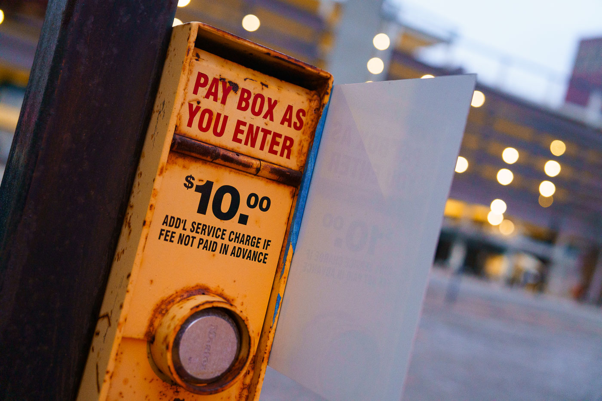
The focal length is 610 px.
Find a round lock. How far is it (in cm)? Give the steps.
Position in the image: (201, 344)
Endpoints: (150, 346), (250, 342)
Apparent span = sqrt((250 - 150)^2 + (346 - 342)^2) = 100 px
Real span ≈ 6.0 cm
Distance = focal length * real span / apparent span = 610 * 6.0 / 100 = 36.6 cm
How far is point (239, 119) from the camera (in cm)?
38.9
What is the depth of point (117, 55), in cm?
38.4
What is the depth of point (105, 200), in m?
0.388
